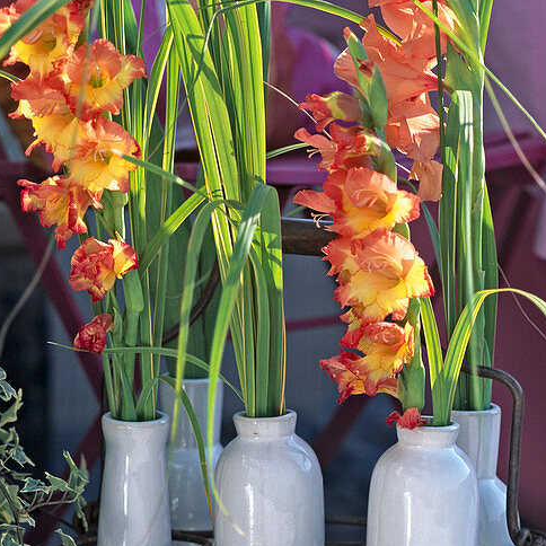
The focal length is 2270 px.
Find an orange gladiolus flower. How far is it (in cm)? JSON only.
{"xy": [360, 202], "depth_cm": 142.1}
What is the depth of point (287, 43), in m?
2.106
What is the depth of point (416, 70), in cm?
148.0
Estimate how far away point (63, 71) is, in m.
1.454
